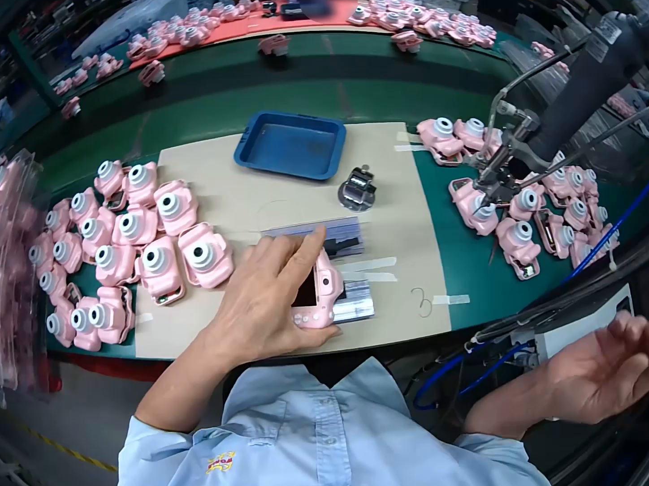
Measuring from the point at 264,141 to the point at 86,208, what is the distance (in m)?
0.342

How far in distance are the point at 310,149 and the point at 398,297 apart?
25.6 centimetres

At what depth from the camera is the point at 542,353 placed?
40.7 centimetres

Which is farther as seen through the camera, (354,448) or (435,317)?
(435,317)

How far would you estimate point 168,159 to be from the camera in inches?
16.45

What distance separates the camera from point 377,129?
44.1 cm

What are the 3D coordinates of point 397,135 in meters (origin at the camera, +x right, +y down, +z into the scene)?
(0.125, -0.186, 0.438)

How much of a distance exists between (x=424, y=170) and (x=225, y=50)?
1.860 feet

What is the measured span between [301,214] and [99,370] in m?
0.783

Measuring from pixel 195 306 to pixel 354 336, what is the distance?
21.8cm

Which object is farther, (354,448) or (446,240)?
(446,240)

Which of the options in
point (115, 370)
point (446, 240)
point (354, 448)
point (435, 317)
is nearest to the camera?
point (354, 448)

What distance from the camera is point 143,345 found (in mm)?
310

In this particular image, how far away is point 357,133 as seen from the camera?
0.438 m

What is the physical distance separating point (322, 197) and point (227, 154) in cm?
18.4

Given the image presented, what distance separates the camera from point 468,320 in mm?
339

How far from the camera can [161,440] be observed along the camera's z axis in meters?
0.199

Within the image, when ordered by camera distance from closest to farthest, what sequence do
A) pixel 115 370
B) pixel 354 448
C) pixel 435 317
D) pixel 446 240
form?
pixel 354 448 → pixel 435 317 → pixel 446 240 → pixel 115 370

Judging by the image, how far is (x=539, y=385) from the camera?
0.162m

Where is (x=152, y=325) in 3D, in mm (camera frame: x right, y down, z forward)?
(-243, 112, 320)

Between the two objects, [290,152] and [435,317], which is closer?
[435,317]

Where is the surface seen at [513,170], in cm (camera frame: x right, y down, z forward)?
(18.0, -7.2, 21.2)

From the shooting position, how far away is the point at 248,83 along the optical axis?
0.519 m
